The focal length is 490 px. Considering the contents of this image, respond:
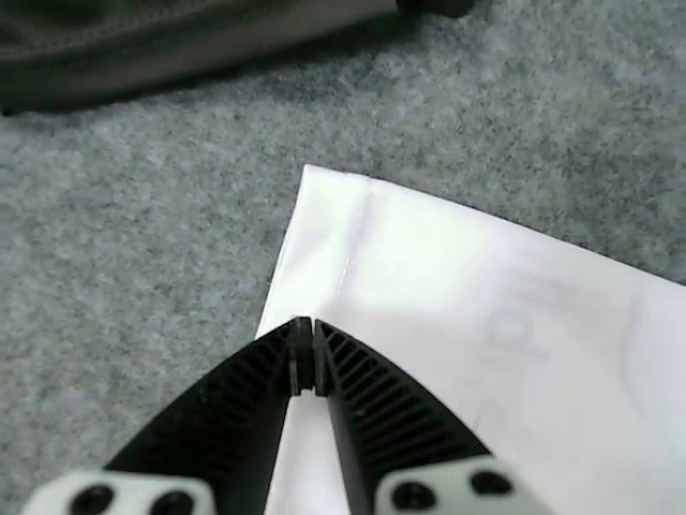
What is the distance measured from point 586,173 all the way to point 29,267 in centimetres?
16.6

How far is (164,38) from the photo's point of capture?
0.13 meters

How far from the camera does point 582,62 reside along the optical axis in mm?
146

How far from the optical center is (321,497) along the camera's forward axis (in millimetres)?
141

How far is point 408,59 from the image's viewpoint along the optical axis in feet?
0.47

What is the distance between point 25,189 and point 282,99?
3.13 inches

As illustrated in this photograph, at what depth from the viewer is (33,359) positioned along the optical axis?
142 mm

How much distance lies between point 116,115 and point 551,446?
15.8cm

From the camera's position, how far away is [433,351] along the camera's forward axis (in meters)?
0.14

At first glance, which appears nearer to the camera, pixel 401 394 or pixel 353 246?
pixel 401 394

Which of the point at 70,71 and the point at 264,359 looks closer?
the point at 264,359

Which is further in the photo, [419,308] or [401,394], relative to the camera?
[419,308]

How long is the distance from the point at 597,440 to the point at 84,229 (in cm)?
16.0

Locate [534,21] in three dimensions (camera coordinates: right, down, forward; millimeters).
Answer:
(61, -69, 146)

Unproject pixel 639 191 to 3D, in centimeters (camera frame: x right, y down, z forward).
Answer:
(9.2, -1.8, 14.5)

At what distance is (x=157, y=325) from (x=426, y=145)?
95 mm

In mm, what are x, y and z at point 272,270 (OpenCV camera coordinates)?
(-17, 5, 143)

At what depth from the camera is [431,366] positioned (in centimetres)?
13.7

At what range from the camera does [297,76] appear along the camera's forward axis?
144 mm

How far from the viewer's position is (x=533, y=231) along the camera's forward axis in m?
0.14

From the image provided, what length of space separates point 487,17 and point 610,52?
3.8 cm
